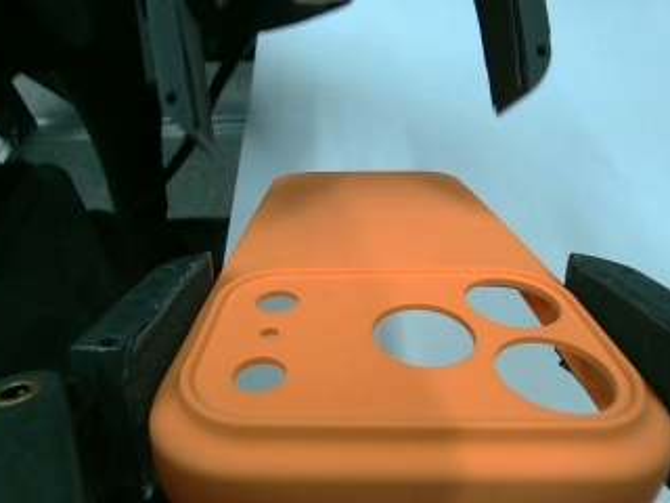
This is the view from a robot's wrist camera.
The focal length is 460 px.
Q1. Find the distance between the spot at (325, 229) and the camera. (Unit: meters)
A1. 0.114 meters

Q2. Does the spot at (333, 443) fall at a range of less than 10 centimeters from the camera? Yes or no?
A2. yes

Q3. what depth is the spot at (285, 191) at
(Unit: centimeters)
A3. 16.2 centimeters

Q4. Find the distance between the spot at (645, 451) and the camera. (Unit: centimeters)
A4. 5.5 centimeters

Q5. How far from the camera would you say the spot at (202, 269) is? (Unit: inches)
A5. 3.4 inches

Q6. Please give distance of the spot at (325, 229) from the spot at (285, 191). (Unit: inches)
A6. 2.1 inches

